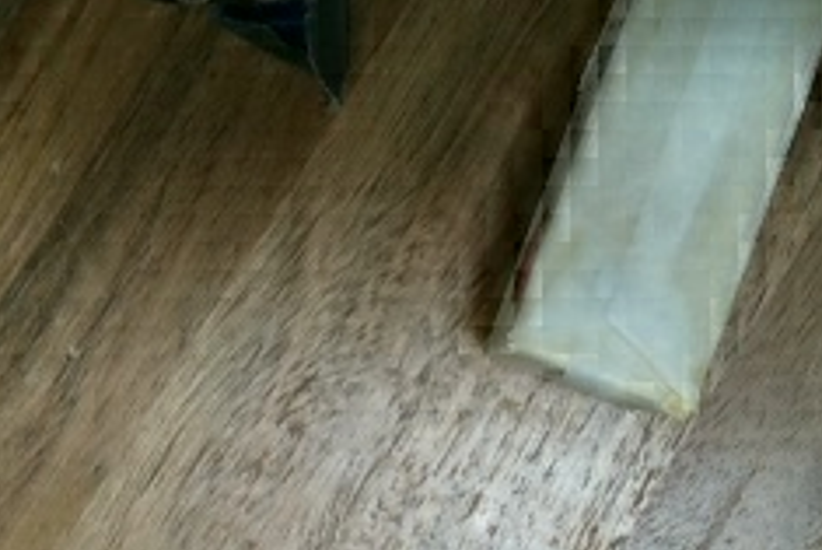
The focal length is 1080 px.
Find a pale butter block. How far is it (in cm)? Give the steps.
Position in the image: (617, 306)
Opposite edges: (583, 96), (781, 167)
Size in the image = √((781 - 583)² + (167 - 96)²) = 210 px
Real size ≈ 3.4 cm
Depth = focal length × real size / size in the image = 1080 × 3.4 / 210 = 17.5 cm
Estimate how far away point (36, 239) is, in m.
0.20
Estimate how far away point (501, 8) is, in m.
0.21
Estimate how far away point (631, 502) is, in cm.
20.1
